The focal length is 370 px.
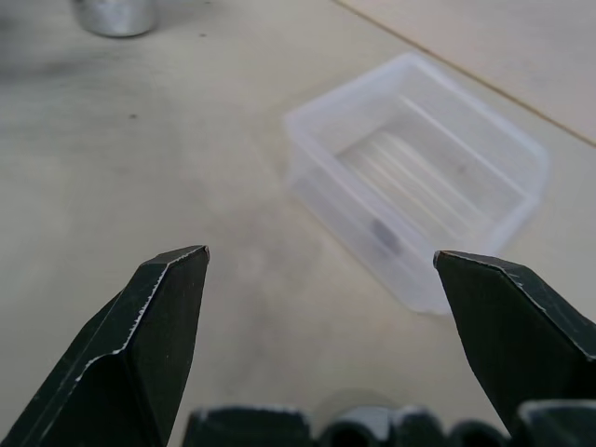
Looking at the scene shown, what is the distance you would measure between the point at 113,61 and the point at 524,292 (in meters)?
0.241

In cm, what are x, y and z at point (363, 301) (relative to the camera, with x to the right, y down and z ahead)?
(3.3, 3.5, 16.9)

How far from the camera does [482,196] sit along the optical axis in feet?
0.714

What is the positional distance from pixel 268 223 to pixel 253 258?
21 millimetres

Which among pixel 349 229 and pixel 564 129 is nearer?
pixel 349 229

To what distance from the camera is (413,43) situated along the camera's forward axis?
29.8 centimetres

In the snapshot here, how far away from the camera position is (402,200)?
207 millimetres

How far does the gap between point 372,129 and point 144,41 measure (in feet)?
0.513

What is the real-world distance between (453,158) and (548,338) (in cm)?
18.4

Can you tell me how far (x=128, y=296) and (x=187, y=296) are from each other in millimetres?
20

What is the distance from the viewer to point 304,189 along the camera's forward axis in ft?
0.646

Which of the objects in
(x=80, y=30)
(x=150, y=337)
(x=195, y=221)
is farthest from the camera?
(x=80, y=30)

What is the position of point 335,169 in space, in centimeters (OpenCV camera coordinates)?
(2.2, -2.6, 17.9)

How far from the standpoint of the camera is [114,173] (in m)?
0.178

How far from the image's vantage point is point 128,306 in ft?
0.212

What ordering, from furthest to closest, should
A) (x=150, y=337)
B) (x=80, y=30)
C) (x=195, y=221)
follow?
(x=80, y=30) > (x=195, y=221) > (x=150, y=337)

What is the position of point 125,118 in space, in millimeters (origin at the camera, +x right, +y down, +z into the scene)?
(-89, -57, 198)

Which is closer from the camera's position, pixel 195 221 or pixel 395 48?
pixel 195 221

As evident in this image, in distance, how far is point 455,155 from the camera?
0.228 m

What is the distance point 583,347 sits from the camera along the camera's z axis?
2.26 inches

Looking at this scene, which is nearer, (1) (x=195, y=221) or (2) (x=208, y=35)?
(1) (x=195, y=221)

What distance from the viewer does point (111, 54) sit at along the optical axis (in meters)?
0.224

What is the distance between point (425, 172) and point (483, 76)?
133 millimetres
